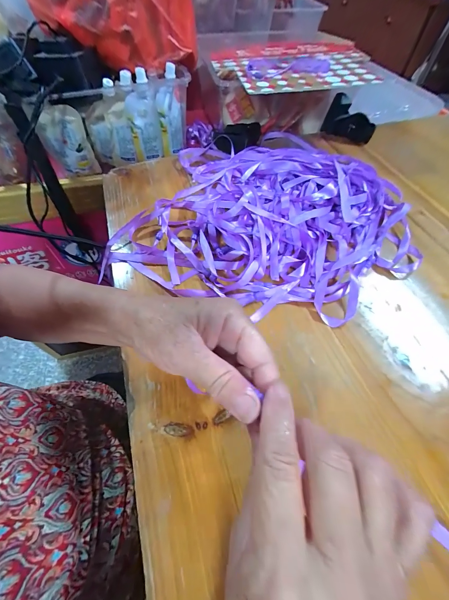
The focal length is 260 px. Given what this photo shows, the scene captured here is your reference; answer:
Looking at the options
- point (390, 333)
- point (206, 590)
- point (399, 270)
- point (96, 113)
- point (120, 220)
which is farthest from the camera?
point (96, 113)

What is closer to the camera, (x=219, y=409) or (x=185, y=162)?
(x=219, y=409)

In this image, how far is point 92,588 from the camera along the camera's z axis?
9.01 inches

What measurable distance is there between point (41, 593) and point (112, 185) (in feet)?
1.59

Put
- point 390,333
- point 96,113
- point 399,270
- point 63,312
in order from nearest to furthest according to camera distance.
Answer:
point 63,312, point 390,333, point 399,270, point 96,113

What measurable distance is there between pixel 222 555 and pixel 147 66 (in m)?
0.67

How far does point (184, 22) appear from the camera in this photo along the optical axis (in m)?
0.42

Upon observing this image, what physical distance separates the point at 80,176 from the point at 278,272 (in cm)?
43.9

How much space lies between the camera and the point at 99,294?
0.21 m

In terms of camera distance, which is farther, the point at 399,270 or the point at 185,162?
the point at 185,162

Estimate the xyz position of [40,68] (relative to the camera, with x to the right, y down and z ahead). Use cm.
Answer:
(-28.5, -35.7, 39.7)

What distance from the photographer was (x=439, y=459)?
21.8 cm

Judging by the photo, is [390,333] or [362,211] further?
[362,211]

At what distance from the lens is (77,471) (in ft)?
0.85

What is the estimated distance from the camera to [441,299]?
0.31 metres

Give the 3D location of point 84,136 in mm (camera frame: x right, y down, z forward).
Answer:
(-249, -290, 457)

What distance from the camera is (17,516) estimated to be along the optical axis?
0.19 m

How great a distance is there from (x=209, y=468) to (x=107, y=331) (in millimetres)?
143

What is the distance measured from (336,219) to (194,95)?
1.863ft

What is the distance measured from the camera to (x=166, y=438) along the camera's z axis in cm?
22.9

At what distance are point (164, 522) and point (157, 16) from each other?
0.66 m

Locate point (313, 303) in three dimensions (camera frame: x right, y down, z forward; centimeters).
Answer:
(10.3, 0.4, 29.7)

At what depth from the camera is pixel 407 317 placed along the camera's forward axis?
298mm
